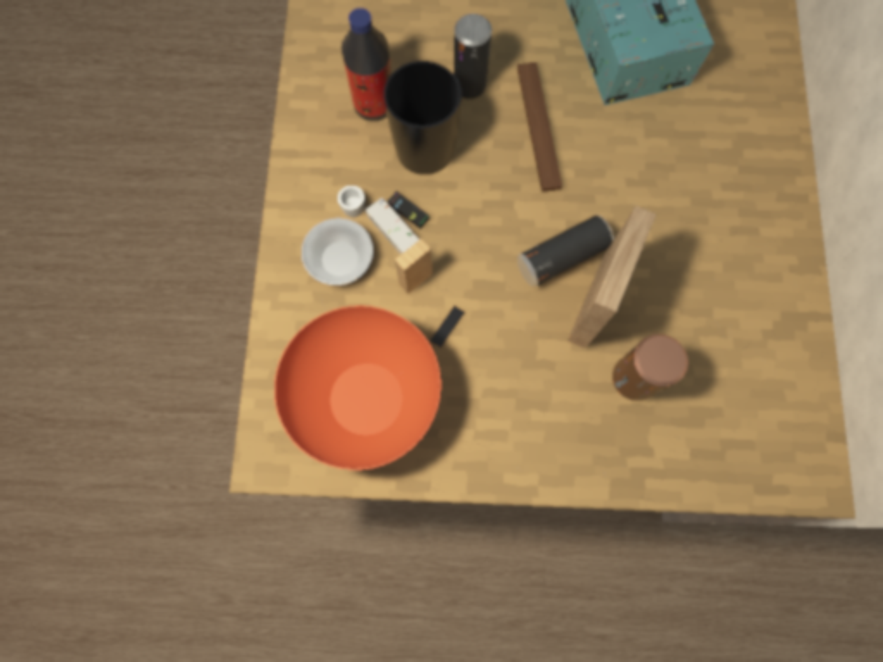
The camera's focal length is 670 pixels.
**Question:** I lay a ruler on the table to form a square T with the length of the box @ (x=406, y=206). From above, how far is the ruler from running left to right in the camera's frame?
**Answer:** About 51°.

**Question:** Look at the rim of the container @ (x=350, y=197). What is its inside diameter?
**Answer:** About 3.0 cm.

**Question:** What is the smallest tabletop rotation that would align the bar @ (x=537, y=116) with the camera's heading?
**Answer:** About 8°.

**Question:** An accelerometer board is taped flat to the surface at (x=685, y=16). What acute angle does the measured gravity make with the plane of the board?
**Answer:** About 90°.

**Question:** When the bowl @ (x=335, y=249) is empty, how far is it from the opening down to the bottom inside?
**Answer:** About 3.0 cm.

